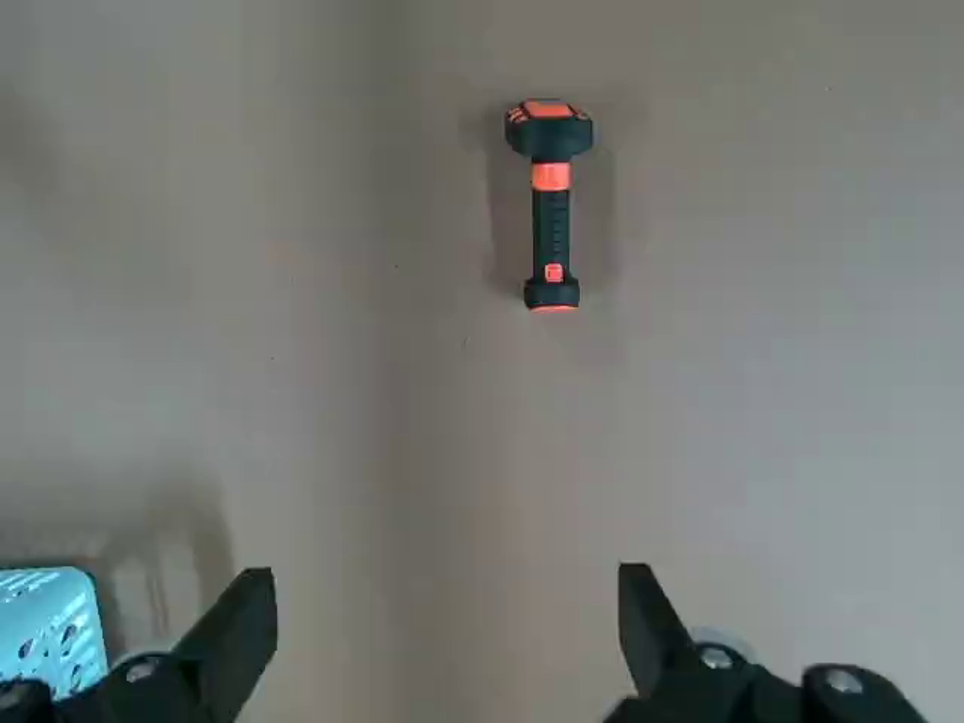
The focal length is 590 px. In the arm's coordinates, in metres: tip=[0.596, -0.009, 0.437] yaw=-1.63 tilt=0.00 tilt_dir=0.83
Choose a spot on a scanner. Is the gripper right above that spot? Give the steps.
Scanner: pixel (550, 202)
Spot straight below the gripper: (478, 370)
Offset right in the picture ≈ 0.063 m
Offset up in the picture ≈ 0.151 m
Picture right, in the arm's axes = (cos(yaw), sin(yaw)) = (cos(-1.63), sin(-1.63)) = (-0.059, -0.998)
Picture up, in the arm's axes = (-sin(yaw), cos(yaw)) = (0.998, -0.059)
Move = offset right · picture right + offset up · picture up = 0.063 · (-0.059, -0.998) + 0.151 · (0.998, -0.059) = (0.147, -0.072) m
New position = tip + move = (0.596, -0.009) + (0.147, -0.072) = (0.743, -0.081) m
Distance to move = √(0.147² + (-0.072)²) = 0.164 m
Lined up (within 0.02 m)? 0.164 ≥ 0.02, so no
